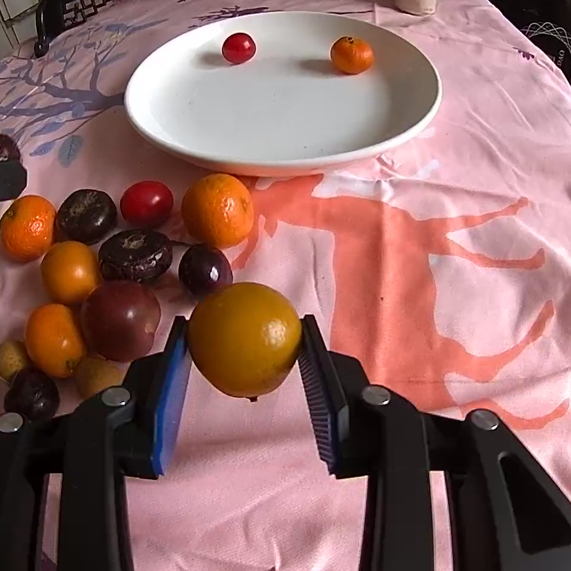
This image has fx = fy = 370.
- If the small mandarin at (351, 56) tows the small red tomato at (239, 48) behind it, which way is the pair heading in the image, left or right?
A) right B) left
- A
- Moving a pointer leftward across the image, is the small red tomato at (239, 48) reached after the small mandarin at (351, 56)?
A) no B) yes
- B
- To make 'the yellow-orange fruit at (244, 338) is ___ the camera than the small mandarin at (351, 56)' false, which would you put in the blank, closer to or farther from?
A) closer to B) farther from
- B
